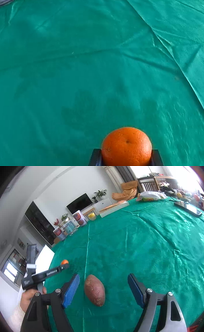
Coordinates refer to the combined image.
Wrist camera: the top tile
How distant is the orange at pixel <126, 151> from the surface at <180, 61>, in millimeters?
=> 152 millimeters
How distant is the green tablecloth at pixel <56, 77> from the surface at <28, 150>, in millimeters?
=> 83 millimeters
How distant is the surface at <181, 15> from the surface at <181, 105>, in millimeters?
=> 210 millimeters
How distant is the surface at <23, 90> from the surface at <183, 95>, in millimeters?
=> 167 millimeters
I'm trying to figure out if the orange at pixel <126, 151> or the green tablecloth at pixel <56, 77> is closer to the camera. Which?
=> The orange
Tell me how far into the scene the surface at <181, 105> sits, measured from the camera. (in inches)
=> 6.6 inches
